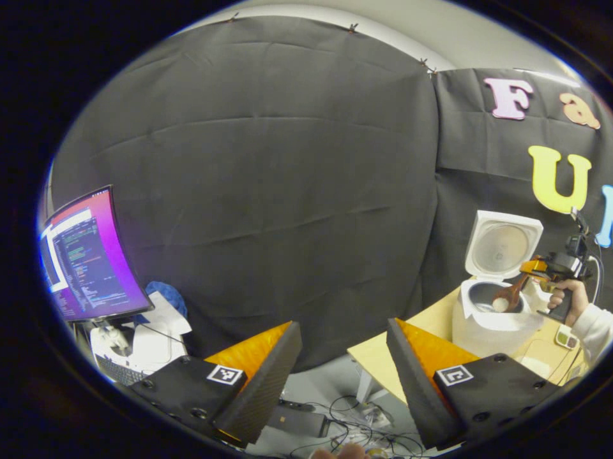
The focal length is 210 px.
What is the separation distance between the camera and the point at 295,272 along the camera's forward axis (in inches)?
30.26

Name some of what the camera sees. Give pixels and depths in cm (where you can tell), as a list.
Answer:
- wooden spoon (505, 296)
- white rice cooker (491, 324): 28.5 cm
- lit monitor (89, 254)

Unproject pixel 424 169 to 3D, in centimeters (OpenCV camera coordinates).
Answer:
(59.7, -36.2, 88.7)

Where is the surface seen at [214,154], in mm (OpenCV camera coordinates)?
(-301, -261, 556)

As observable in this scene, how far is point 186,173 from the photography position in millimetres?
537

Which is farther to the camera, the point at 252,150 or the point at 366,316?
the point at 366,316

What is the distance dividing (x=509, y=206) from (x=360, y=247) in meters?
0.784

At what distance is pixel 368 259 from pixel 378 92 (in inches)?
35.69

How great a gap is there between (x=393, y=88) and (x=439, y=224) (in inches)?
35.04

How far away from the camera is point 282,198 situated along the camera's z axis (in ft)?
2.237

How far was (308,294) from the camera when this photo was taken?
0.815m

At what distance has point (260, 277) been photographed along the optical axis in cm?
72.1

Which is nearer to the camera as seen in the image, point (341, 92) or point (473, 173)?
point (341, 92)

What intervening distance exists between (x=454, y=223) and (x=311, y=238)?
785 millimetres

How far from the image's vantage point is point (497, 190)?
637 mm

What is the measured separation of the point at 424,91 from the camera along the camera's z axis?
0.769 m

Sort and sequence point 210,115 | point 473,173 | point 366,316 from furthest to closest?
point 366,316 → point 473,173 → point 210,115

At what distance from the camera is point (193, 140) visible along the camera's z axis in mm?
512
